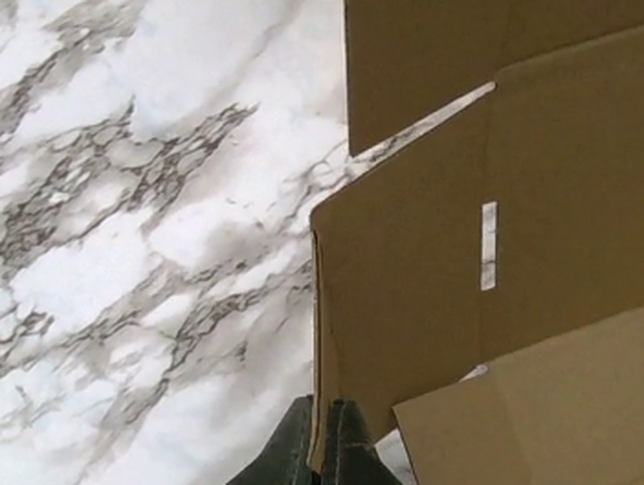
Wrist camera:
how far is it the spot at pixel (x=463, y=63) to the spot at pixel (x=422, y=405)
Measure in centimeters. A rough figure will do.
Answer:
About 12 centimeters
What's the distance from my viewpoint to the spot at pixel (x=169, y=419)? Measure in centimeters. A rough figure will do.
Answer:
About 26 centimeters
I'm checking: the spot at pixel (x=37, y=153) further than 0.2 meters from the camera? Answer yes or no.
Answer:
Yes
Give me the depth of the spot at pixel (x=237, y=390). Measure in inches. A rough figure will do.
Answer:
About 10 inches
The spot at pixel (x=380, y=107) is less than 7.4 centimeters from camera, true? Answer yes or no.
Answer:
No
